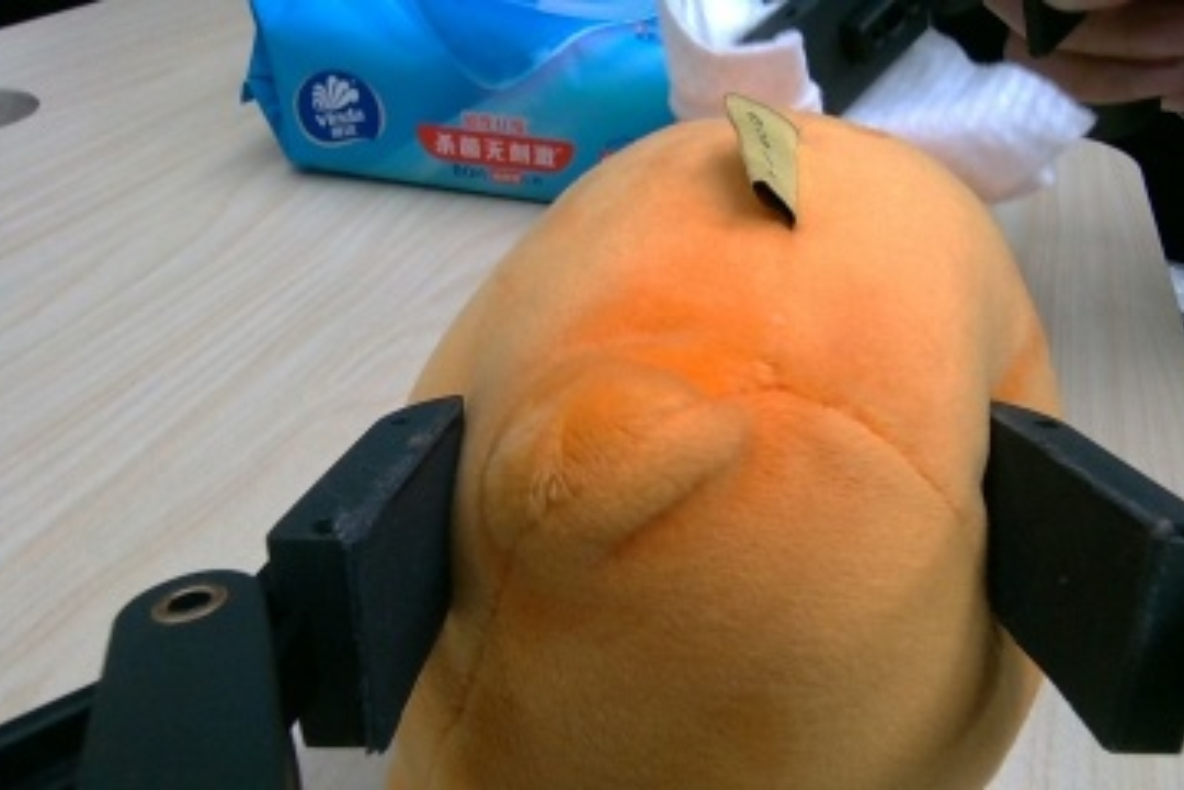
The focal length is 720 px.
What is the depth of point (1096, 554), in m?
0.071
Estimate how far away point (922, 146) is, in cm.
14.0
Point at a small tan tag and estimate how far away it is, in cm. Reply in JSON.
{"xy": [781, 172], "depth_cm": 7.8}
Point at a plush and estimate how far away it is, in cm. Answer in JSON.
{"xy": [728, 370], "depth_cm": 6.9}
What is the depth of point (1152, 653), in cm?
6.6
